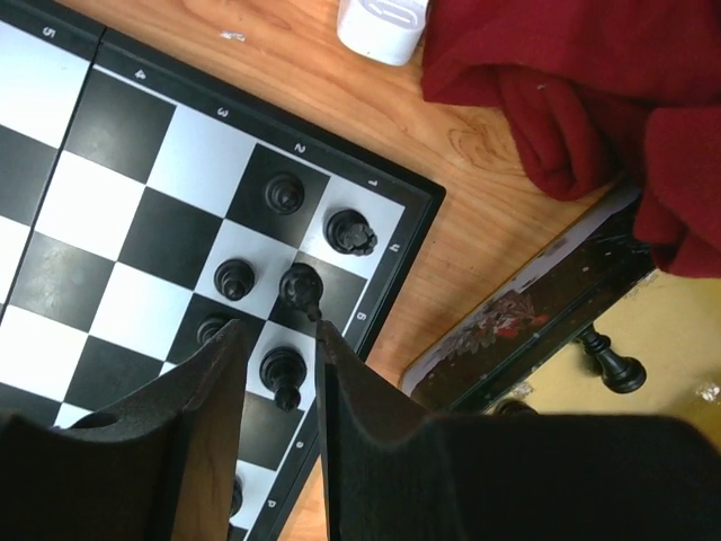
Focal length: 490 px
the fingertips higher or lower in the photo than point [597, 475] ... higher
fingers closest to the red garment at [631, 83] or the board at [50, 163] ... the board
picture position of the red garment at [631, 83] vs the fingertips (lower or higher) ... higher
